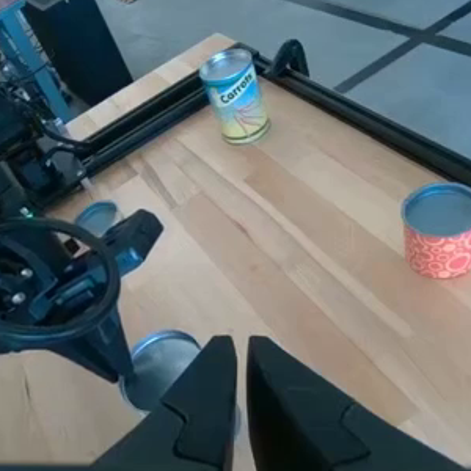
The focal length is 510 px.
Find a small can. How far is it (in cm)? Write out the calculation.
Location: (230, 80)
Edge pixels: (221, 52), (250, 140)
Span in the image = √((250 - 221)² + (140 - 52)²) = 93 px
Real span ≈ 11.6 cm
Depth = focal length · real span / span in the image = 510 · 11.6 / 93 = 63.6 cm
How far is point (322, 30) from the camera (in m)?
2.559
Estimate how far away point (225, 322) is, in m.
0.500
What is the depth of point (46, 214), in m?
0.732
